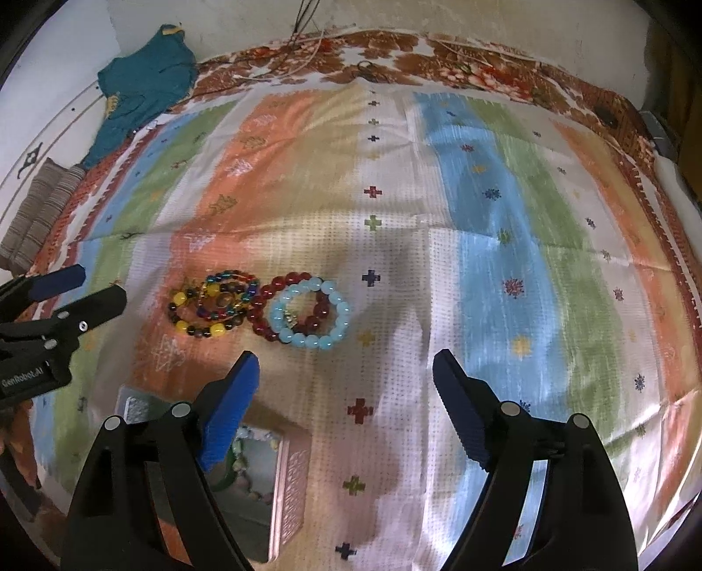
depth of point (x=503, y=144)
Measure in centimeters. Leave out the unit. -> 34
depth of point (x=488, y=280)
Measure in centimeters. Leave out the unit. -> 23
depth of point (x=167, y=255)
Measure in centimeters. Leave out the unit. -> 26
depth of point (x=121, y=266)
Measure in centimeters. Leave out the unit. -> 26
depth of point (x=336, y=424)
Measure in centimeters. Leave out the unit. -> 18
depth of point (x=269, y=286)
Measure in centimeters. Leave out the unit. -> 24
